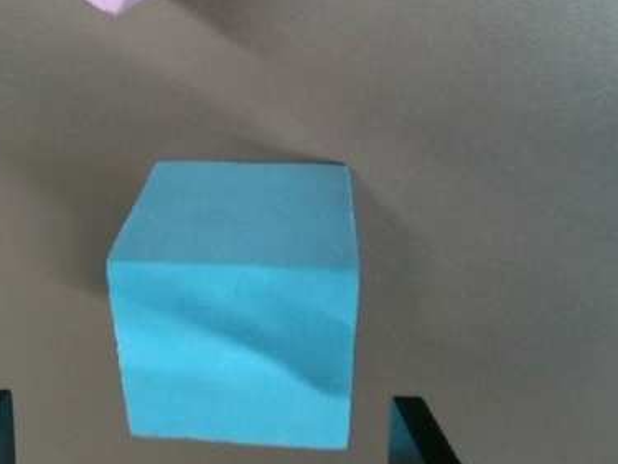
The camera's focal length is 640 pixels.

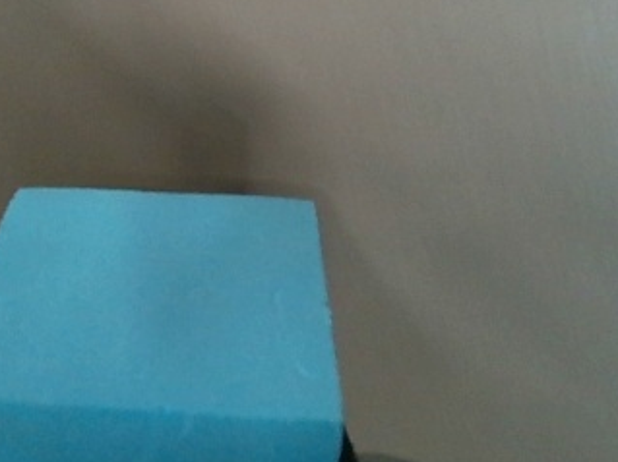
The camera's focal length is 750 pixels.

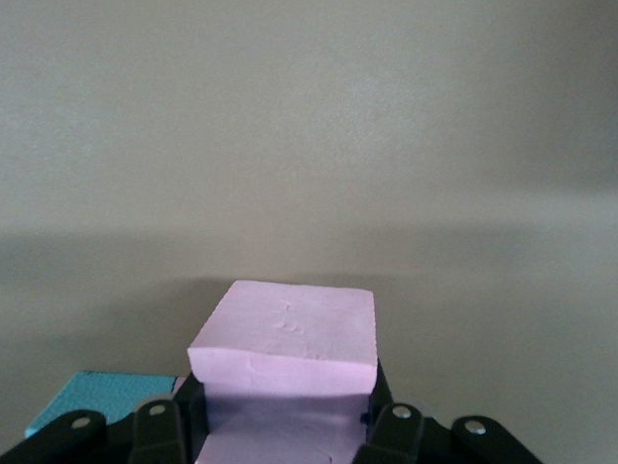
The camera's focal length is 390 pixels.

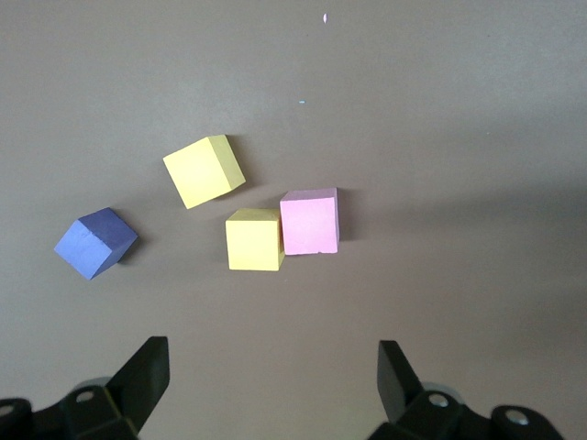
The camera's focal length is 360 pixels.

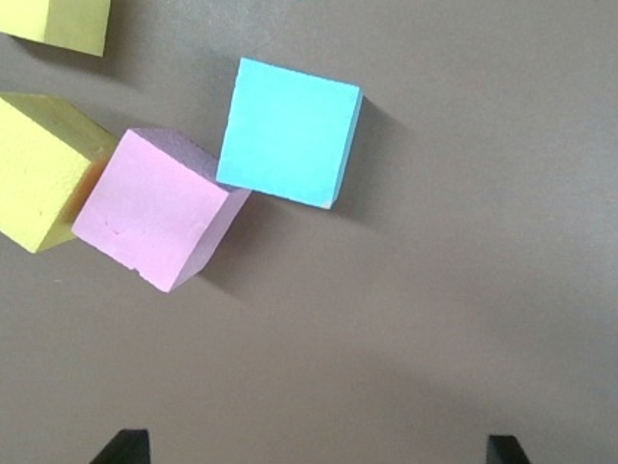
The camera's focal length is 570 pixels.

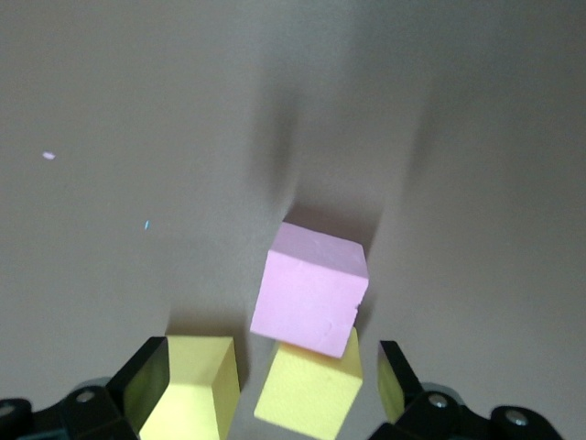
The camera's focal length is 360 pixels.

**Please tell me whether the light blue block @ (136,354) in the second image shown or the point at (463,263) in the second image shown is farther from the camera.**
point at (463,263) in the second image shown

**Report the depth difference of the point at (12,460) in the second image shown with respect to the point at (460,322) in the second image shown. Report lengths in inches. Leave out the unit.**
-3.4

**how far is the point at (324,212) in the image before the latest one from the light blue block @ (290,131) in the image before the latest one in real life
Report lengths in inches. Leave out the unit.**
3.0

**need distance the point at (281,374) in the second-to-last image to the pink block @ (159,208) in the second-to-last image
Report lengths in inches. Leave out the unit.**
5.5

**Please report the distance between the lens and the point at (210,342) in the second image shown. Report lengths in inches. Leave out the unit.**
4.6

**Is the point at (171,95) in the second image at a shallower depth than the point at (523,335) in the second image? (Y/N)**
Y

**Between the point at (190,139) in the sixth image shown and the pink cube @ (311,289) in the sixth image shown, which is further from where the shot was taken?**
point at (190,139) in the sixth image shown

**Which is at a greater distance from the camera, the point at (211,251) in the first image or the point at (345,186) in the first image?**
point at (345,186) in the first image

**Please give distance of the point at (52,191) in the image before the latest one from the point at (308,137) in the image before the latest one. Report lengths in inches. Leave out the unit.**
5.2

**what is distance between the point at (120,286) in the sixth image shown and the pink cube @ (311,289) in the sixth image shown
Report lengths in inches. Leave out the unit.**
7.1

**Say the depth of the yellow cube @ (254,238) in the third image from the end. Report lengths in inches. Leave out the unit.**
15.9

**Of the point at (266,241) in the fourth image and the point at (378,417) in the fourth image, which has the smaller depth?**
point at (266,241) in the fourth image

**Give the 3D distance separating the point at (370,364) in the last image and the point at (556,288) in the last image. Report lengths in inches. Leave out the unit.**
6.1

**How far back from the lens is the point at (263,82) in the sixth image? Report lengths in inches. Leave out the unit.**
9.6

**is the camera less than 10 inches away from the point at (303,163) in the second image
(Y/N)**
Y

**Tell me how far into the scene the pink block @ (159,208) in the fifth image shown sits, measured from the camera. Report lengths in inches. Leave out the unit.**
11.6

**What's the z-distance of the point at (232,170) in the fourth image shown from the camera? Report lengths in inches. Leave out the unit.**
16.6

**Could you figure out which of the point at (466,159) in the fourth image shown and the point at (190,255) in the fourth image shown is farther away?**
point at (190,255) in the fourth image shown

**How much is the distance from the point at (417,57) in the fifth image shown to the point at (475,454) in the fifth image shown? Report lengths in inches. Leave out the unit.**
9.9

